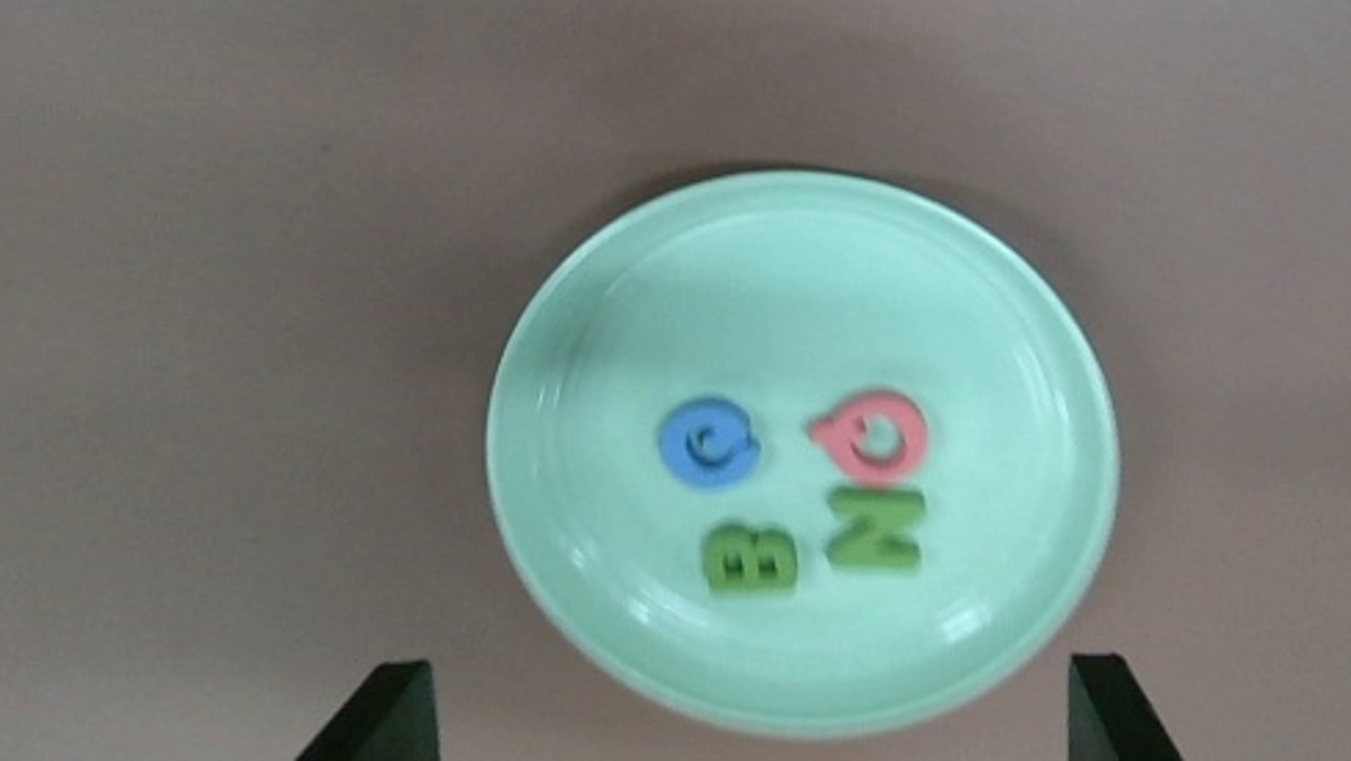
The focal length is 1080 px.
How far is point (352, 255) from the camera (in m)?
0.349
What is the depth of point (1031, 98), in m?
0.322
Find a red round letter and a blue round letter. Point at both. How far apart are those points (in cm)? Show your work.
Red round letter: pixel (873, 435), depth ≈ 35.6 cm
Blue round letter: pixel (712, 438), depth ≈ 35.6 cm
Difference in the image plane ≈ 5.3 cm
Depth difference = 35.6 - 35.6 = 0.0 cm
Distance = √(difference in the image plane² + depth difference²) = √(5.3² + 0.0²) = 5.3 cm
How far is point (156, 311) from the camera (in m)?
0.359
